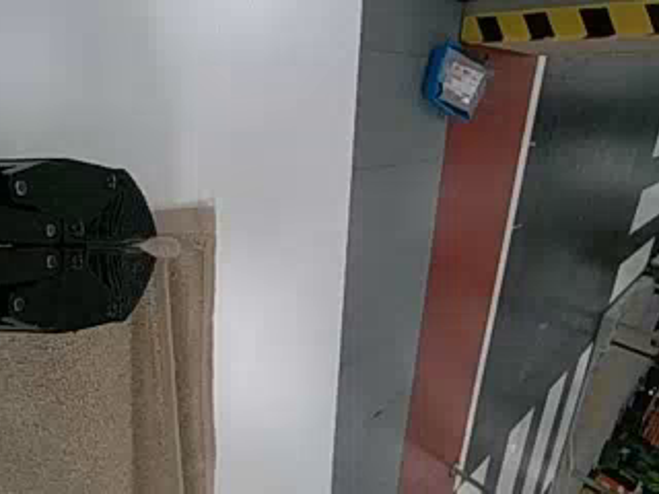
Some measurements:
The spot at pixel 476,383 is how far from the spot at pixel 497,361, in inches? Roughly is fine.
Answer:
Best guess: 12 in.
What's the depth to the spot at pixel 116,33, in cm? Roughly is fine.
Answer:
I'd say 23 cm.
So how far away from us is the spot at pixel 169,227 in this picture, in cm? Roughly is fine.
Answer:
The spot at pixel 169,227 sits about 27 cm away.
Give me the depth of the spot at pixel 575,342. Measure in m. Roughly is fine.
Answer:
Looks like 5.09 m.
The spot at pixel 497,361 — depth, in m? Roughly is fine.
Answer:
Close to 3.35 m.
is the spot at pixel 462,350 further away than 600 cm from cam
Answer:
No.
